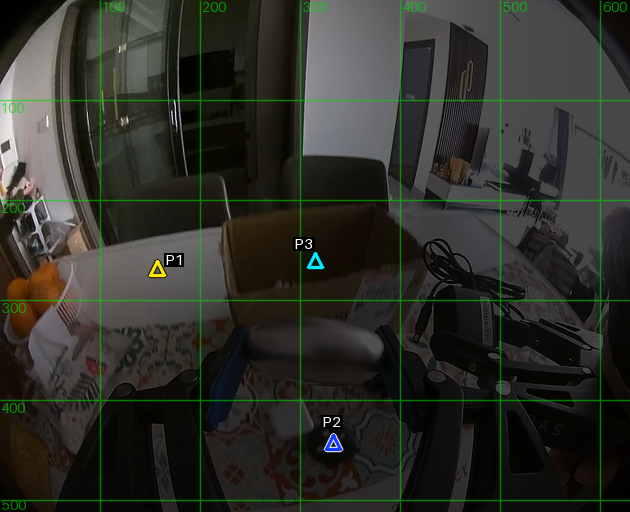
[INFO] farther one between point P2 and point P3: Point P3
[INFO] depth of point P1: 456 millimeters
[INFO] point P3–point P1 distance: 354 millimeters
